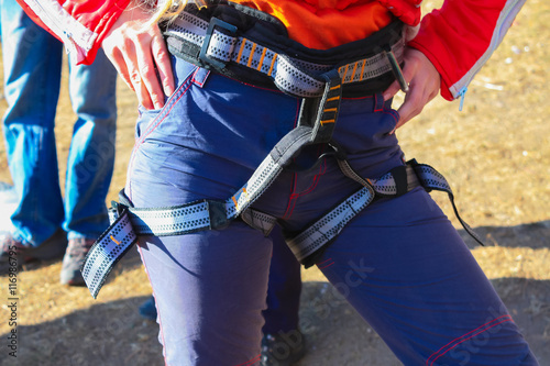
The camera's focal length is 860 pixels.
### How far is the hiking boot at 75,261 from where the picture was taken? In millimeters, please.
2204mm

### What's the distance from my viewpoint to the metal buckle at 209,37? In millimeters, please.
1142mm

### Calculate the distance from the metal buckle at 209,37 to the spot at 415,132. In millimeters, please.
1647mm

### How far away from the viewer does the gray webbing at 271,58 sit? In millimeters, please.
1145mm

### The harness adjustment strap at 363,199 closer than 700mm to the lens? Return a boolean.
False

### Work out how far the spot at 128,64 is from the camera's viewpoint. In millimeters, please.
1208mm

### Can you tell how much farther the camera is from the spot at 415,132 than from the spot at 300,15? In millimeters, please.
1548mm

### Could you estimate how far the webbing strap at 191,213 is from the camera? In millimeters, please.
1151mm

